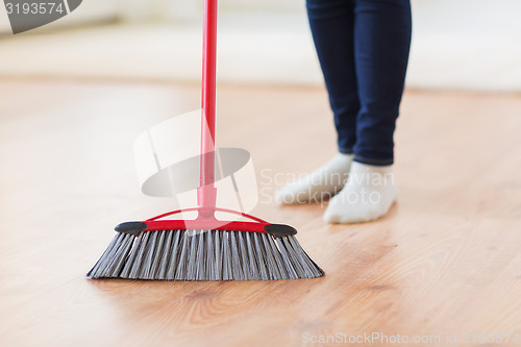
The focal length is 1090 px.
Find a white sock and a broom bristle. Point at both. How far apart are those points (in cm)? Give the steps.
White sock: pixel (318, 182), depth ≈ 209.1 cm
Broom bristle: pixel (204, 257), depth ≈ 168.0 cm
Offset across the image ≈ 22.6 cm
Depth offset = 209.1 − 168.0 = 41.1 cm
Total distance = √(offset across the image² + depth offset²) = √(22.6² + 41.1²) = 46.9 cm
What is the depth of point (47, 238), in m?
1.86
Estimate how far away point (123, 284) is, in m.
1.67
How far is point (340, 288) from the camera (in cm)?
166.5
